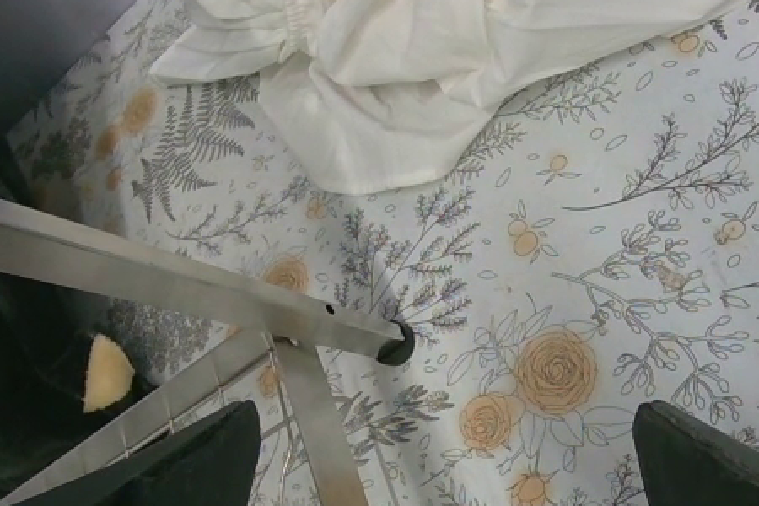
sideways move to the cloth near [387, 31]: left: 3.4 centimetres
forward gripper travel left to the cloth near [387, 31]: 25.8 centimetres
